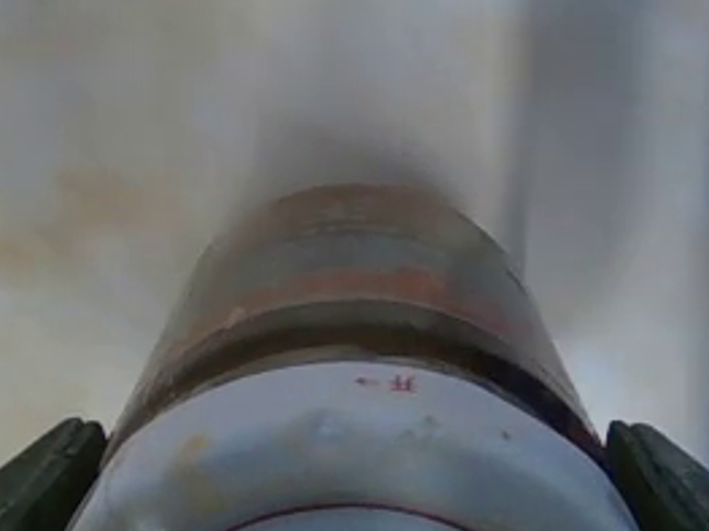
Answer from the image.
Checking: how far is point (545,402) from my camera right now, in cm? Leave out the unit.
11.6
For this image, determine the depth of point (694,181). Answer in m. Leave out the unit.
0.202
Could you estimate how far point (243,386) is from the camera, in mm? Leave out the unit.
106
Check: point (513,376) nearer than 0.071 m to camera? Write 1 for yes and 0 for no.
0
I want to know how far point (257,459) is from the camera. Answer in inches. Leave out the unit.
3.9
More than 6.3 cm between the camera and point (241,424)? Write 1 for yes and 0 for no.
1
